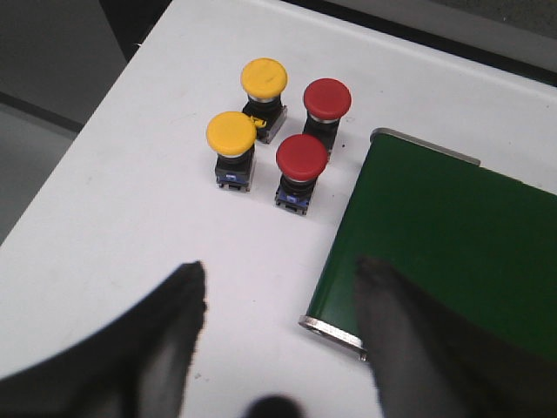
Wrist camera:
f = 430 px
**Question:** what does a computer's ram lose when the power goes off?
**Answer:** the data stored in it

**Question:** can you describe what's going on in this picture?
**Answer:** a few small dark blocks with round red or yellow tops are grouped on a white surface. next to them is a dark green, flat-looking area with metallic edges. blurry dark gripper parts show at the bottom of the view.

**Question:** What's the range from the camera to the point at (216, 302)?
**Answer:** Roughly 348 mm from the viewpoint.

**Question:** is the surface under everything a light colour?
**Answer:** yes, it's white

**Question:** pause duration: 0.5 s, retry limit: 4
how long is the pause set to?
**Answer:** 0.5 s

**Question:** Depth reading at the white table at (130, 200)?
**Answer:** The depth is 382 mm.

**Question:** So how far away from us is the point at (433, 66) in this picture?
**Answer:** 449 mm.

